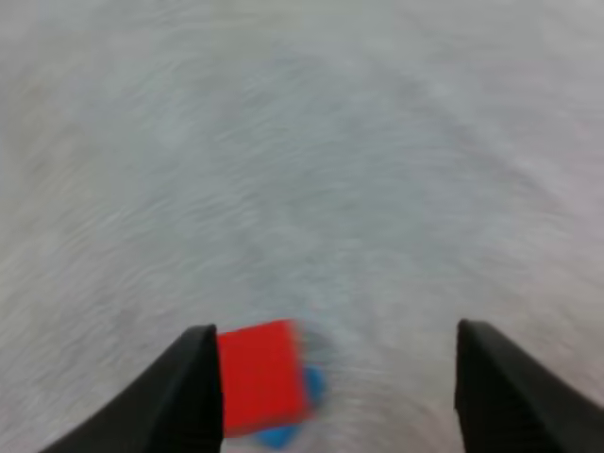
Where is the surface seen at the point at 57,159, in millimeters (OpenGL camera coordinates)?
(-160, 48, -368)

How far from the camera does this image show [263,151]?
14.04 inches

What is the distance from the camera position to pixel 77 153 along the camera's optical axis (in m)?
0.368

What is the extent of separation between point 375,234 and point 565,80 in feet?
0.502

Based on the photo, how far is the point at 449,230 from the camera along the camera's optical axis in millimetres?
326

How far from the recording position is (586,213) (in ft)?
1.053

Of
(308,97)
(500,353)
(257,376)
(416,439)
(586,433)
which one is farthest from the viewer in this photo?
(308,97)

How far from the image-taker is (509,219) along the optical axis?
325mm

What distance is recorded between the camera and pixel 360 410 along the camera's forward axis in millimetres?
295

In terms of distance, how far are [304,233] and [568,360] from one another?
0.156 m

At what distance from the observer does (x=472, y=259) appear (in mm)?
319

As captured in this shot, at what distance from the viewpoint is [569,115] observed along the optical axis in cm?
34.5

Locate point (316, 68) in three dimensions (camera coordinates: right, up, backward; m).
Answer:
(0.005, 0.108, -0.371)

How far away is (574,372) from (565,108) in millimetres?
157

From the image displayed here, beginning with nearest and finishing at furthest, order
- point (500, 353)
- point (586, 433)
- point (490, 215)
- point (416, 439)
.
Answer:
point (586, 433) < point (500, 353) < point (416, 439) < point (490, 215)

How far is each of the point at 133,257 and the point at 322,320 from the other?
0.119 m

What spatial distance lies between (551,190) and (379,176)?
3.81 inches

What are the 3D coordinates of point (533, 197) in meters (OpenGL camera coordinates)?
(0.127, 0.021, -0.328)

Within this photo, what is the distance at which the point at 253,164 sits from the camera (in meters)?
0.355

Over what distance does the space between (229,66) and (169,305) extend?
161 mm

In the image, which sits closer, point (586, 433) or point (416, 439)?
point (586, 433)

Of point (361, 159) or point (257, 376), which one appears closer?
point (257, 376)
